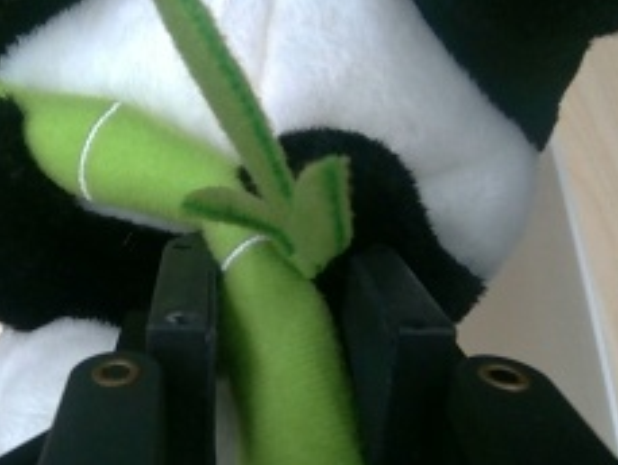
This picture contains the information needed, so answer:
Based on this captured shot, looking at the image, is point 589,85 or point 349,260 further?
point 589,85

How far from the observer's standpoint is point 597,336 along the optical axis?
0.350 m

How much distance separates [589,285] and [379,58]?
30.0 centimetres

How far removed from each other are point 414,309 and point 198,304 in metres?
0.028

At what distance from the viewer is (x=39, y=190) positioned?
0.095 m

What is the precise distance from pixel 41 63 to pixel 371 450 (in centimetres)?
8.4

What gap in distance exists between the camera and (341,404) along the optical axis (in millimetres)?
84

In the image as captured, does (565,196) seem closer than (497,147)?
No

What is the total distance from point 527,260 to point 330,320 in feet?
0.934

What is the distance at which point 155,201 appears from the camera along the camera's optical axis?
90 millimetres

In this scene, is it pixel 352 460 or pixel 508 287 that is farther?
pixel 508 287

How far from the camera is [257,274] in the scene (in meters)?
0.088

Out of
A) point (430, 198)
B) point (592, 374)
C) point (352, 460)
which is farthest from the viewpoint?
point (592, 374)

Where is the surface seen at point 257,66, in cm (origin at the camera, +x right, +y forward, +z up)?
(-0.8, 9.3, 2.6)

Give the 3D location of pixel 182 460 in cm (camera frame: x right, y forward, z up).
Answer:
(-1.7, 7.5, -3.0)

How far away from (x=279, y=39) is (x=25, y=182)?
0.158 ft

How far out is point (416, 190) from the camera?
99 millimetres

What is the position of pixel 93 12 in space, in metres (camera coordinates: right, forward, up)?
(-0.036, 0.095, 0.037)

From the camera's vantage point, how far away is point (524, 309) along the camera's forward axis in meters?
0.347

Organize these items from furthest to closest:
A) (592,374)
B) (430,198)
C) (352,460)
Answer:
(592,374)
(430,198)
(352,460)

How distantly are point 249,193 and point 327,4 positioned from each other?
0.107 ft

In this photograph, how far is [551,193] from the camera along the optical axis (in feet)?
1.182

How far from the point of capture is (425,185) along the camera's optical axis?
0.101 m
